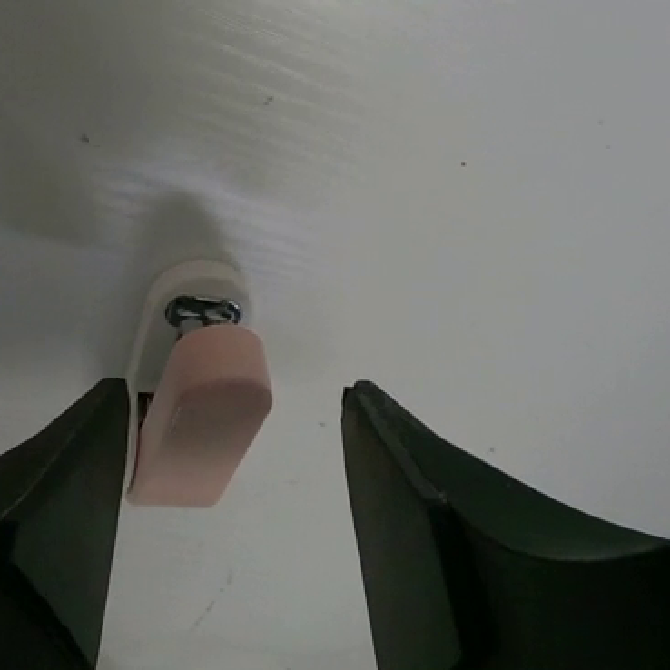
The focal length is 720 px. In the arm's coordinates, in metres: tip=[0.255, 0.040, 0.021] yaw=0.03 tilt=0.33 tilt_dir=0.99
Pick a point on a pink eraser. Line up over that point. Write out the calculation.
Pink eraser: at (198, 418)
Spot straight below the gripper: (229, 373)
Gap right in the picture ≈ -0.007 m
Gap up in the picture ≈ -0.011 m
Picture right, in the arm's axes = (cos(yaw), sin(yaw)) = (cos(0.03), sin(0.03)) = (1.000, 0.030)
Picture up, in the arm's axes = (-sin(yaw), cos(yaw)) = (-0.030, 1.000)
Move = gap right × picture right + gap up × picture up = -0.007 × (1.000, 0.030) + (-0.011) × (-0.030, 1.000) = (-0.007, -0.011) m
New position = tip + move = (0.255, 0.040) + (-0.007, -0.011) = (0.248, 0.029) m
Distance to move = √((-0.007)² + (-0.011)²) = 0.013 m
Lined up before moving (within 0.02 m)? 0.013 < 0.02, so yes
